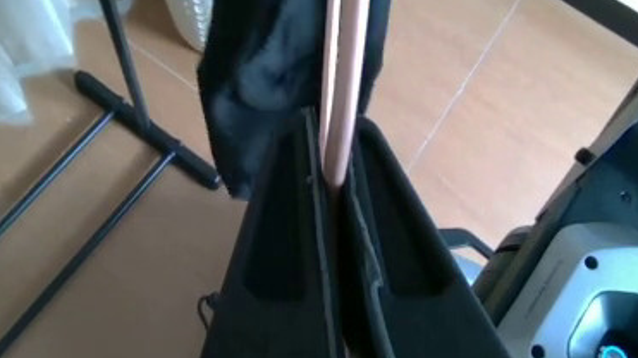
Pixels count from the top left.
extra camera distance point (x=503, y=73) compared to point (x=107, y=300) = 12.8 inches
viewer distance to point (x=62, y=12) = 44.5 inches
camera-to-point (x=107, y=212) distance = 44.1 inches
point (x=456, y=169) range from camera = 50.5 inches
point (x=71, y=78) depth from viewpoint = 47.5 inches
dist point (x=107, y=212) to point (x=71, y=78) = 13.0 inches
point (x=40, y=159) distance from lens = 44.8 inches
